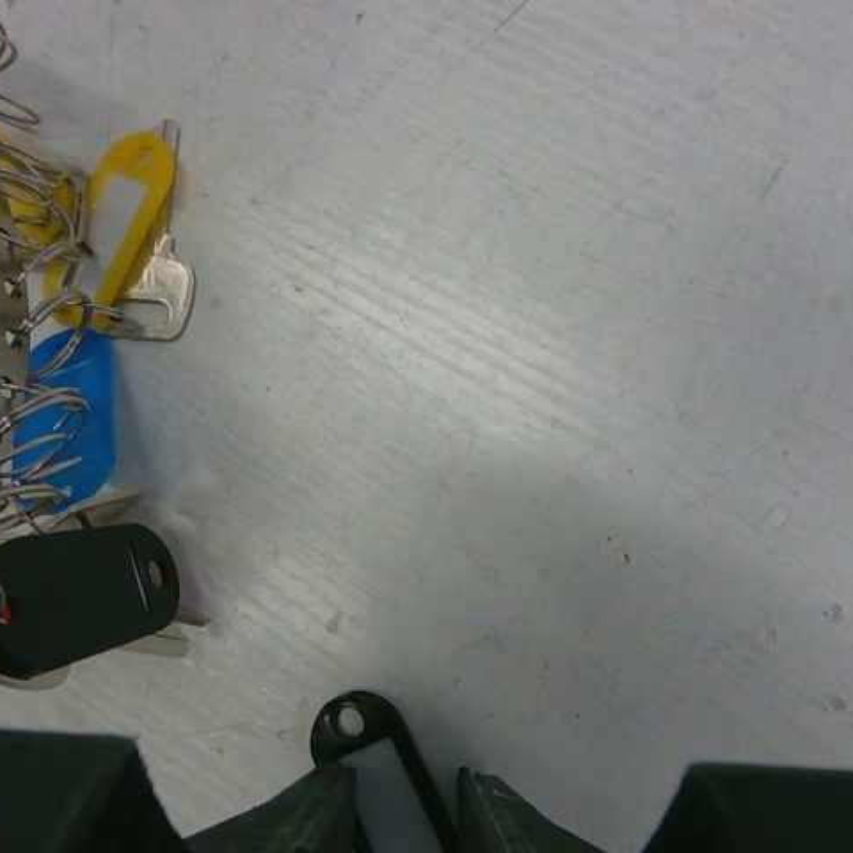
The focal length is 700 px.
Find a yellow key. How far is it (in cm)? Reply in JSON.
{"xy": [134, 207], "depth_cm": 15.3}
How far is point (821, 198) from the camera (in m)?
0.13
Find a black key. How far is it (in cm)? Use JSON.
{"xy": [73, 596], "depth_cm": 11.4}
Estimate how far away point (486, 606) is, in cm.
14.3
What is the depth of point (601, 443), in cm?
13.9
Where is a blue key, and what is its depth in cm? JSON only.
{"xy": [80, 420], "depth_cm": 14.1}
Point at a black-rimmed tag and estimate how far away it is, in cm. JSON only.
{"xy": [379, 782], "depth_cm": 12.9}
